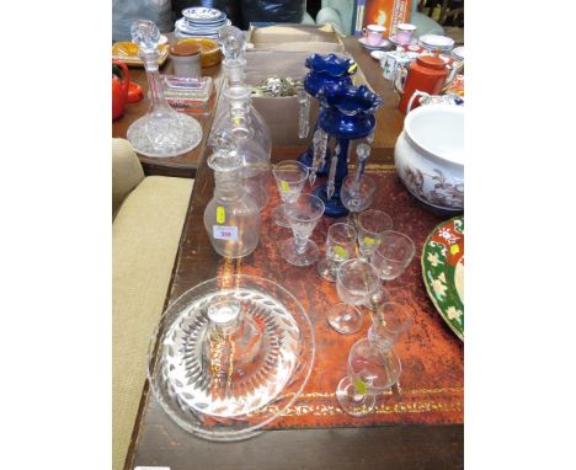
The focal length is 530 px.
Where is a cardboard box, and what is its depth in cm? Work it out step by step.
Location: (288, 64)
Edge pixels: (277, 145), (296, 25)
Size in the image = √((296 - 277)² + (145 - 25)²) = 121 px
True size ≈ 30.4 cm
Depth = focal length · true size / size in the image = 530 · 30.4 / 121 = 133.2 cm
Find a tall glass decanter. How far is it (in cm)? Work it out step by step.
Location: (244, 117)
Edge pixels: (224, 28), (261, 208)
Size in the image = √((261 - 224)² + (208 - 28)²) = 184 px
True size ≈ 35.8 cm
Depth = focal length · true size / size in the image = 530 · 35.8 / 184 = 103.1 cm
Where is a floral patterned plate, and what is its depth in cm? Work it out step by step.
Location: (446, 272)
Edge pixels: (443, 223), (462, 340)
Size in the image = √((462 - 443)² + (340 - 223)²) = 119 px
True size ≈ 19.5 cm
Depth = focal length · true size / size in the image = 530 · 19.5 / 119 = 86.8 cm
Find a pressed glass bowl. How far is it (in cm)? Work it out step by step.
Location: (227, 364)
Edge pixels: (165, 411), (299, 303)
Size in the image = √((299 - 165)² + (411 - 303)²) = 172 px
True size ≈ 24.6 cm
Depth = focal length · true size / size in the image = 530 · 24.6 / 172 = 75.8 cm
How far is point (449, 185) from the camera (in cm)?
92.3
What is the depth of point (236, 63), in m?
0.990
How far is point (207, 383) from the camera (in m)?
0.735
